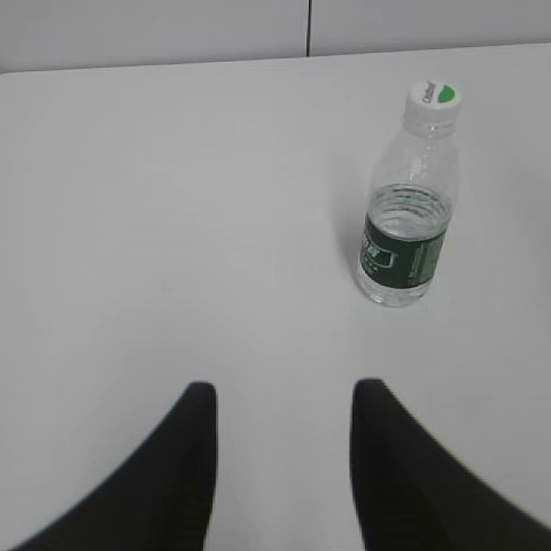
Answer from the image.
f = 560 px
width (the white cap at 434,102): 3.1 centimetres.
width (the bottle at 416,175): 5.6 centimetres.
